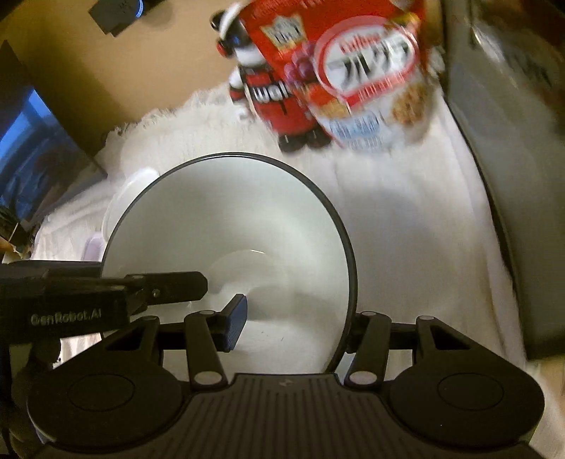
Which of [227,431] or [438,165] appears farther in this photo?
[438,165]

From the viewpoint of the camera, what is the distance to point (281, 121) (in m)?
0.326

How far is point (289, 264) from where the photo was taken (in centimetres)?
14.8

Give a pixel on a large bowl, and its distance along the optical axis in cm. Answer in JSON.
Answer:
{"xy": [233, 247], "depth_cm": 16.0}

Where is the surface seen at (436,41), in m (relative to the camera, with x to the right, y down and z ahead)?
(0.203, -0.261, 0.231)

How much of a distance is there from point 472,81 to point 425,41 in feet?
0.278

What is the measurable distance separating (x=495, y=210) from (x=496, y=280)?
3.00 inches

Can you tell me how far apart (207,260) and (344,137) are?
9.49 inches

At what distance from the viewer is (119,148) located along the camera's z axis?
0.471 meters

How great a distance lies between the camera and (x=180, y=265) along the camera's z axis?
15.6 cm

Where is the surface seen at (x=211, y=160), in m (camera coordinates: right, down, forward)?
(-0.037, -0.040, 0.127)

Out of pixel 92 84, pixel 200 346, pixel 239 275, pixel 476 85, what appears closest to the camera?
pixel 200 346

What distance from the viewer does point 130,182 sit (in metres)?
0.405

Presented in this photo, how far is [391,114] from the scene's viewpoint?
27.2cm

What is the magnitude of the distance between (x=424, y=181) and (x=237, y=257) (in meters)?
0.250

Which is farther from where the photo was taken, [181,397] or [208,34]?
[208,34]

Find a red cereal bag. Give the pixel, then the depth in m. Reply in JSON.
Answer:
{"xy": [357, 78], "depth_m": 0.248}

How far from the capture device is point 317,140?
1.207ft

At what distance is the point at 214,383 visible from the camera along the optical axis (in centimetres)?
5.5
